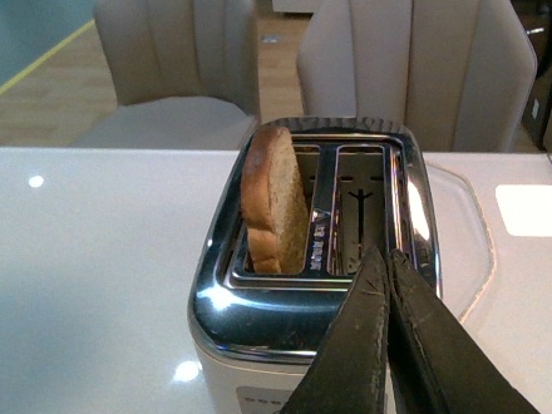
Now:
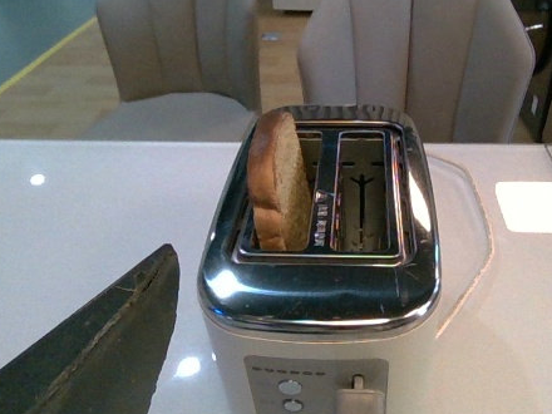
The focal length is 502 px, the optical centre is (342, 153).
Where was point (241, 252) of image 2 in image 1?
[234, 276]
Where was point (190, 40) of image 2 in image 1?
[188, 44]
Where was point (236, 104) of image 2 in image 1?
[235, 109]
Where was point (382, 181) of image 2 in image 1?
[381, 196]
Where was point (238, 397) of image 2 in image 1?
out of view
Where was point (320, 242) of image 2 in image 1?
[316, 265]
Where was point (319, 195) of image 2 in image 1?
[316, 214]
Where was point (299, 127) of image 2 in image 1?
[296, 141]
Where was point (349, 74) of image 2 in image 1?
[349, 80]
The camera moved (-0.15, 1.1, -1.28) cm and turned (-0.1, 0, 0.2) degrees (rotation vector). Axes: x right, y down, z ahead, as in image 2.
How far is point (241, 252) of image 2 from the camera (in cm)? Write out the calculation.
In image 1: (234, 276)
Lens distortion: small
Without the rotation = (234, 276) rotated by (0.1, 0, -0.2) degrees = (234, 275)
Parallax in y = 275 − 252 = 23 px
Pixels from centre = 275 − 153 = 122 px
Depth = (focal length × move down − pixels from centre × move ahead) / parallax = (502 × 1.1 − 122 × (-1.28)) / 23 = (552.2 − (-156.16)) / 23 = 708.36 / 23 = 30.8 cm
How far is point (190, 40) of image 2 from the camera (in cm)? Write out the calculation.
In image 1: (188, 44)
Lens distortion: small
Without the rotation = (188, 44) rotated by (0.1, 0, -0.2) degrees = (188, 44)
Parallax in y = 44 − 40 = 4 px, too small to triangulate
Estimated depth ≈ 145.4 cm
